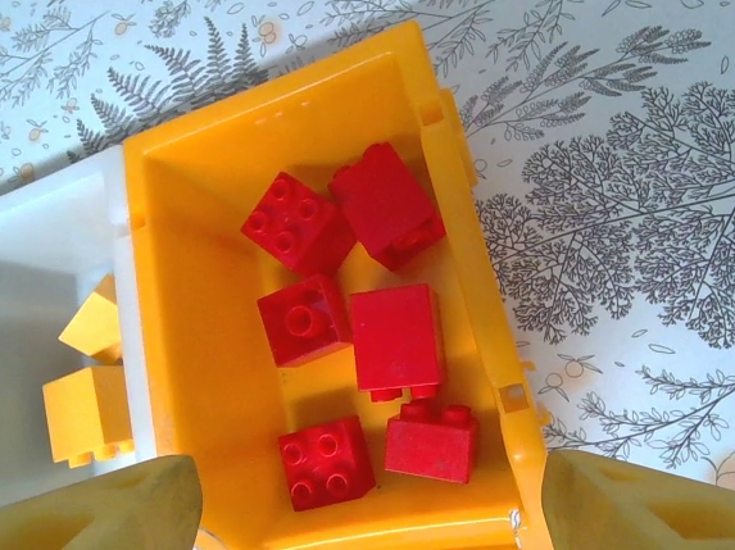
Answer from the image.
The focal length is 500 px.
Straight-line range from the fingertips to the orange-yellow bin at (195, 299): 5 in.
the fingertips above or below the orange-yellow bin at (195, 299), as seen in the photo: Below.
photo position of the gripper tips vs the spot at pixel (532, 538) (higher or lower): Higher.
